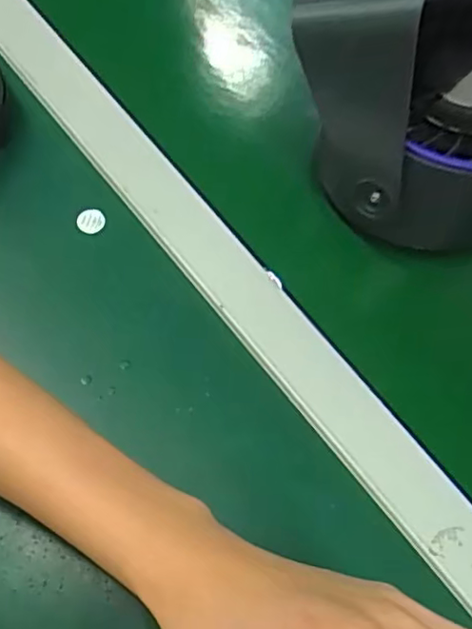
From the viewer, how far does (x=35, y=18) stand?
1.543 feet

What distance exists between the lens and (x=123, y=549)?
0.209 meters

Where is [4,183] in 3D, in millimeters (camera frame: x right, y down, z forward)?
(-154, -83, 400)

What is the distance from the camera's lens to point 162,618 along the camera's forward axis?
196mm

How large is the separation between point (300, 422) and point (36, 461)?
164mm

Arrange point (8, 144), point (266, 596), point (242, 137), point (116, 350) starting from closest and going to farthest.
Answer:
point (266, 596) → point (116, 350) → point (8, 144) → point (242, 137)

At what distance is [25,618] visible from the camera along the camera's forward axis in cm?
27.2

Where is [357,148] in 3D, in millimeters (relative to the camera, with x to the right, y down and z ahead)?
(72, -97, 422)

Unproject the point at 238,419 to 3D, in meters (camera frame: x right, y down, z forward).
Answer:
(0.001, 0.062, 0.343)

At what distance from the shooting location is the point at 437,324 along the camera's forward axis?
42.9cm

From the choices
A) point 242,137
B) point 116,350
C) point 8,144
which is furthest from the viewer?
point 242,137

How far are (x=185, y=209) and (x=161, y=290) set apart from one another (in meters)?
0.061

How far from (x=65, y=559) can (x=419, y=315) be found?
0.289 metres

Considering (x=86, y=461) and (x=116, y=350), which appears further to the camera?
(x=116, y=350)

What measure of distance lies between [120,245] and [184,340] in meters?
0.080

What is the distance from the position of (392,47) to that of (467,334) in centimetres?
17.9

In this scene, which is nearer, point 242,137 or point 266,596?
point 266,596

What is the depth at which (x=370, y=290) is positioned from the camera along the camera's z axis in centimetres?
45.6

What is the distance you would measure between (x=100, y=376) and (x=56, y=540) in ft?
0.335

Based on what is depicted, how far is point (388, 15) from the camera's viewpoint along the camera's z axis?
0.327m

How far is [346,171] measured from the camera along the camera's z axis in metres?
0.434

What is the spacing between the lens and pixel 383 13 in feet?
1.077

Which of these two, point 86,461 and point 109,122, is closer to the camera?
point 86,461
